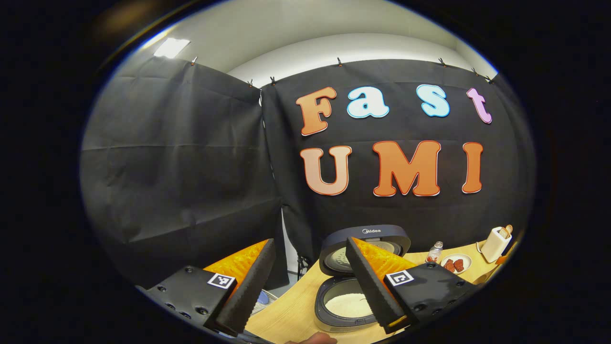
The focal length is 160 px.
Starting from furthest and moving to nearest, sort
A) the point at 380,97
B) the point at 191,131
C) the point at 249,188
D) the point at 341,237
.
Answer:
the point at 249,188 → the point at 380,97 → the point at 191,131 → the point at 341,237

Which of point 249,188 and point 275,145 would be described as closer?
point 249,188

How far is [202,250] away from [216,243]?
0.308ft

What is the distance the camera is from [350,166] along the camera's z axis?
2.594 feet

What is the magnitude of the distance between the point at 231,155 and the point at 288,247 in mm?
921

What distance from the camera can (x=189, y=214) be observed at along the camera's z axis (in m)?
0.48

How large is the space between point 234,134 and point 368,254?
0.92 metres

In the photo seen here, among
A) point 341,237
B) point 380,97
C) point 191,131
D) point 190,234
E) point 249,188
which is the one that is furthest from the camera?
point 249,188

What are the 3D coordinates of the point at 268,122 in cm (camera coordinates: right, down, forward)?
(-28.8, -41.6, 106.3)

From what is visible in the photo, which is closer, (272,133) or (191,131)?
(191,131)

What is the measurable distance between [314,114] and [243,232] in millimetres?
894

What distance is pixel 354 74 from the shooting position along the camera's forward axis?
72.6cm

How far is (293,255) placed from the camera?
3.673 feet

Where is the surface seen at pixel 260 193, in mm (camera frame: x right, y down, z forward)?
(-297, 159, 942)

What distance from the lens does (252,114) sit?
98.8 centimetres

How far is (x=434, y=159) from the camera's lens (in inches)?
21.73

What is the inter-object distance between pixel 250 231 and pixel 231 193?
277mm

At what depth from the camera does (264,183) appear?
100.2cm

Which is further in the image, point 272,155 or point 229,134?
point 272,155

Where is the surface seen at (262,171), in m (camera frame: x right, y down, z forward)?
(-0.299, 0.002, 1.000)

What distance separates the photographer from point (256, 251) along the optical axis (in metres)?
0.12

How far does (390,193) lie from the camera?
679mm

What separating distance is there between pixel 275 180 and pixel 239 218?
44.9 centimetres
